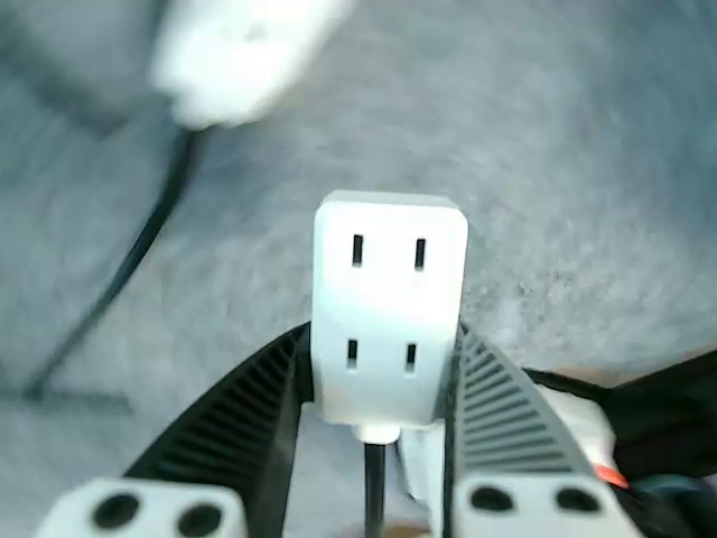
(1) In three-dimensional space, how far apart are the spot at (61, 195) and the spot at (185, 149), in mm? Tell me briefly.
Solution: 46 mm
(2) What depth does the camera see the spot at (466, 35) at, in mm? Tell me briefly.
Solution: Its depth is about 166 mm.
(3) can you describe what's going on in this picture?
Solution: a gripper with black ribbed fingers is holding a white socket block with four slots and a dark cord coming out of its bottom. behind it is a blurry grey surface, with another white object on a black cord at the upper left. there's some dark and white stuff at the lower right that's hard to make out.
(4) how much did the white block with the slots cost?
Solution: can't tell from the photo
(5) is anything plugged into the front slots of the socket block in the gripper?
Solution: no, they're all empty
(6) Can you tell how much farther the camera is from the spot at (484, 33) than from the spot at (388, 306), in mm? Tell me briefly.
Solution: The gap is 56 mm.
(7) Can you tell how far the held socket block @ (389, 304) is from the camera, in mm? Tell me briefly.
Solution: It's 110 mm away.
